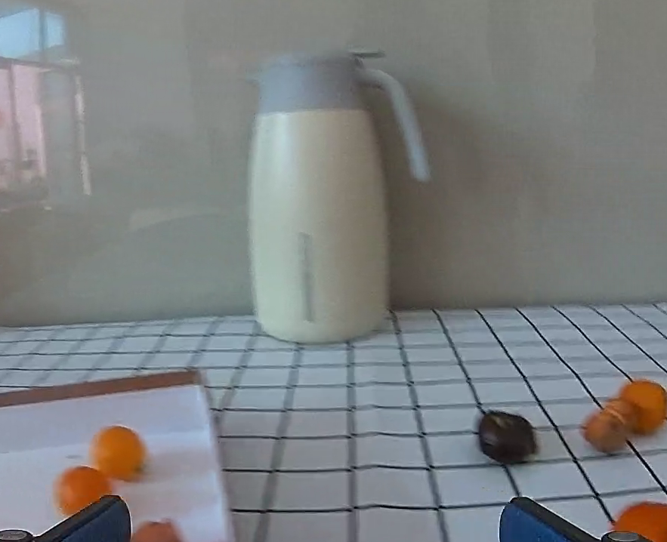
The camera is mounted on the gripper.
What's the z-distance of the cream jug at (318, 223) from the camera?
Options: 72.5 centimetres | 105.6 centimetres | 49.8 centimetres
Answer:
49.8 centimetres
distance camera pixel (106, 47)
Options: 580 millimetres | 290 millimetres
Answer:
580 millimetres
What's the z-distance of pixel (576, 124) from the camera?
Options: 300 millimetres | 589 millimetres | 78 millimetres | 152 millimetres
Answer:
589 millimetres
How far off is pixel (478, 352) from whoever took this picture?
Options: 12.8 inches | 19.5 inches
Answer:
19.5 inches
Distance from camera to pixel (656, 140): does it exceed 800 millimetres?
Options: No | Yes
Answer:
No
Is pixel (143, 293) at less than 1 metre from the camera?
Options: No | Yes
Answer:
Yes
